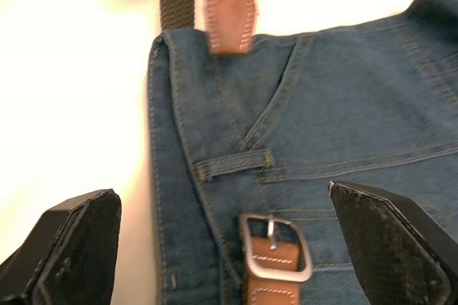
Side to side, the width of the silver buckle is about 3.3 centimeters.
